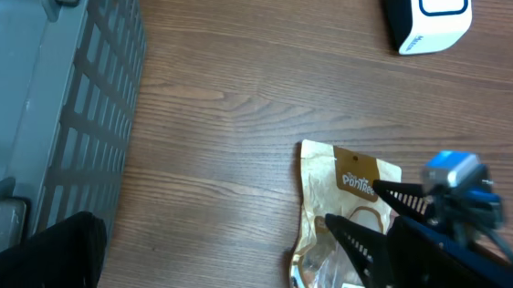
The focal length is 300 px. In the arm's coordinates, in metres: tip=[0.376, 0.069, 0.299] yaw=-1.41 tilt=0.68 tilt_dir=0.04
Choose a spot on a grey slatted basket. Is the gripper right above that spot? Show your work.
Grey slatted basket: pixel (46, 68)
Spot straight below the gripper: (218, 199)
Gap right in the image ≈ -0.099 m
Gap up in the image ≈ 0.073 m
Image right, in the arm's axes = (cos(yaw), sin(yaw)) = (cos(-1.41), sin(-1.41)) = (0.160, -0.987)
Image up, in the arm's axes = (-sin(yaw), cos(yaw)) = (0.987, 0.160)
Move = gap right * image right + gap up * image up = -0.099 * (0.160, -0.987) + 0.073 * (0.987, 0.160) = (0.056, 0.109) m
New position = tip + move = (0.376, 0.069) + (0.056, 0.109) = (0.432, 0.178) m
Length of the move = sqrt(0.056^2 + 0.109^2) = 0.123 m
Lined up (within 0.02 m)? 0.123 >= 0.02, so no
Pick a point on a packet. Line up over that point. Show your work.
Packet: pixel (340, 172)
Spot straight below the gripper: (218, 199)
Gap right in the image ≈ 0.154 m
Gap up in the image ≈ 0.036 m
Image right, in the arm's axes = (cos(yaw), sin(yaw)) = (cos(-1.41), sin(-1.41)) = (0.160, -0.987)
Image up, in the arm's axes = (-sin(yaw), cos(yaw)) = (0.987, 0.160)
Move = gap right * image right + gap up * image up = 0.154 * (0.160, -0.987) + 0.036 * (0.987, 0.160) = (0.060, -0.146) m
New position = tip + move = (0.376, 0.069) + (0.060, -0.146) = (0.436, -0.077) m
Length of the move = sqrt(0.060^2 + (-0.146)^2) = 0.158 m
Lined up before the move (within 0.02 m)? 0.158 >= 0.02, so no
